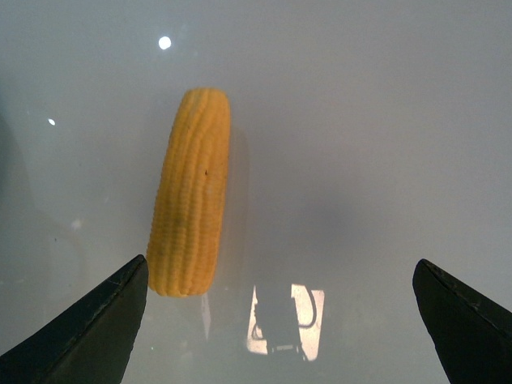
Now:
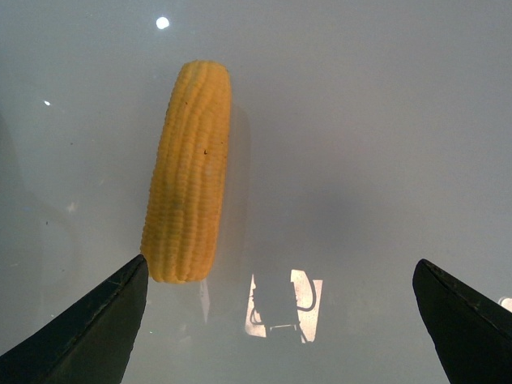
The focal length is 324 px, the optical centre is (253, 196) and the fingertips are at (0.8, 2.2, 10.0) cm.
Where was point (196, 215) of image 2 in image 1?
[198, 231]
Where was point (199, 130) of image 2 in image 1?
[201, 152]
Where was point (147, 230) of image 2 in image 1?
[152, 246]
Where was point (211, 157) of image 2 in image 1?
[211, 177]
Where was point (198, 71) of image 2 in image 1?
[200, 98]
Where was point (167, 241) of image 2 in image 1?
[170, 257]
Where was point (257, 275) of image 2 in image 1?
[258, 290]
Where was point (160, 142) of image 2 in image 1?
[164, 163]
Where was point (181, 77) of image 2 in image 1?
[184, 103]
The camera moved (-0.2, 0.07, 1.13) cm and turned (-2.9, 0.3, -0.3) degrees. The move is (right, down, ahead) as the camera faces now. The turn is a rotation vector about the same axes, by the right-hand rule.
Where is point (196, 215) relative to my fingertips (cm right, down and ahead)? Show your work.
Match in image 1: (198, 231)
Lens distortion: small
Corrected for the turn = (198, 231) rotated by (2.9, -0.3, 0.3) degrees = (196, 214)
Parallax in y = 214 − 215 = -1 px, too small to triangulate
Depth ≈ 20.3 cm
Right of the camera = (x − centre x) × depth / focal length = (196 − 253) × 20.3 / 324 = -3.6 cm
Down from the camera = (y − centre y) × depth / focal length = (215 − 196) × 20.3 / 324 = 1.2 cm
From the fingertips = (right, down, depth) − fingertips = (-3.6, 1.2, 20.3) − (0.8, 2.2, 10.0) = (-4.4, -1.0, 10.3) cm
If I closed now, would that point be between the fingertips? no
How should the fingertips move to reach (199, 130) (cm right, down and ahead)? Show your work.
Match in image 1: (201, 152)
Lens distortion: small
Corrected for the turn = (201, 152) rotated by (2.9, -0.3, 0.3) degrees = (199, 135)
Parallax in y = 135 − 130 = 5 px, too small to triangulate
Depth ≈ 20.8 cm
Right of the camera = (x − centre x) × depth / focal length = (199 − 253) × 20.8 / 324 = -3.5 cm
Down from the camera = (y − centre y) × depth / focal length = (130 − 196) × 20.8 / 324 = -4.2 cm
From the fingertips = (right, down, depth) − fingertips = (-3.5, -4.2, 20.8) − (0.8, 2.2, 10.0) = (-4.3, -6.4, 10.8) cm
If I closed now, would that point be between the fingertips? no
